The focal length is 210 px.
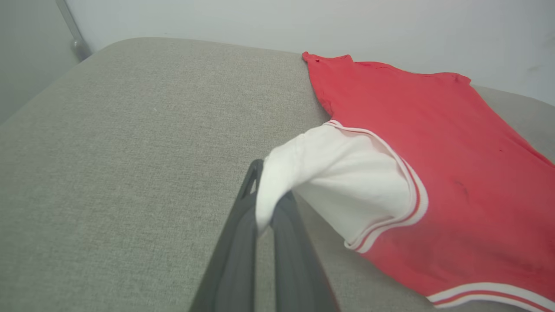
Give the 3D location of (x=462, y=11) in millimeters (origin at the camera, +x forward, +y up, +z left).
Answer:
(531, 357, -487)

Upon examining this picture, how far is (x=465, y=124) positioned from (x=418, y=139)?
0.119 meters

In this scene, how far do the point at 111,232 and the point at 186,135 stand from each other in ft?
0.389

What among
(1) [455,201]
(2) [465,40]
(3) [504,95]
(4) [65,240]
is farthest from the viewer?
(2) [465,40]

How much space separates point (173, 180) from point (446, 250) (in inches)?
10.61

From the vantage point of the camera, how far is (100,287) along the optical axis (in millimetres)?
150

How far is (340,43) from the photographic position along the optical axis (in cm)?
61.2

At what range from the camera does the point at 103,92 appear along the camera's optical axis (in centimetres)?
29.1

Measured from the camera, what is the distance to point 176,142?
240 millimetres

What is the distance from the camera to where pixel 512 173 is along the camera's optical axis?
26.4 centimetres

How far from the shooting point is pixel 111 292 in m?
0.149

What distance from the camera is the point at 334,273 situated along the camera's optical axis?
18.0cm

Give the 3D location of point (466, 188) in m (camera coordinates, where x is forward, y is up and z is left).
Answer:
(0.237, -0.048, -0.219)

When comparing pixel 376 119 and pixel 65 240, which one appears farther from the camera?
pixel 376 119

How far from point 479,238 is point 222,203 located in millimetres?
250

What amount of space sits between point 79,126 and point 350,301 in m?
0.340

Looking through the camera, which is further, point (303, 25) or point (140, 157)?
point (303, 25)

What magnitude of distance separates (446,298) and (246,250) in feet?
0.694

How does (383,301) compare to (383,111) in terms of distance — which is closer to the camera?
(383,301)

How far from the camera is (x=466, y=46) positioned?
0.591m

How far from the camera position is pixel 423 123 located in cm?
30.3

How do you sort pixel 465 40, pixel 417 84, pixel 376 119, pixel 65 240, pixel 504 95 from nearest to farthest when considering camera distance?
pixel 65 240 < pixel 376 119 < pixel 417 84 < pixel 504 95 < pixel 465 40

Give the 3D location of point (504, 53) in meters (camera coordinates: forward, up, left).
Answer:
(0.596, 0.278, -0.679)
